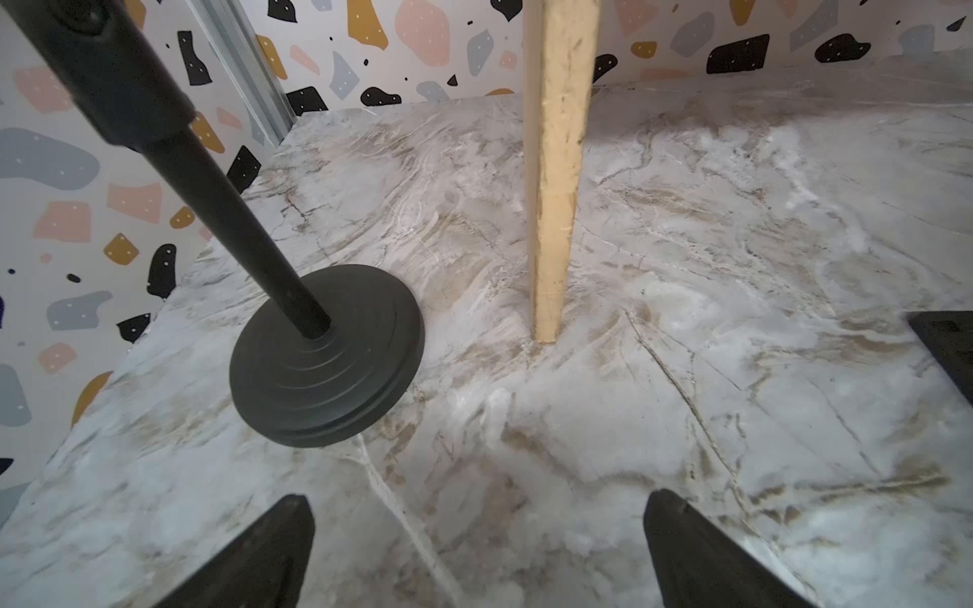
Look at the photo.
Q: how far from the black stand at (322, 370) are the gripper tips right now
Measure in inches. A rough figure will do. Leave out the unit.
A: 5
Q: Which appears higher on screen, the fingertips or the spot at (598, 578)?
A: the fingertips
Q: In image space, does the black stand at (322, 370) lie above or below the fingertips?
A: above
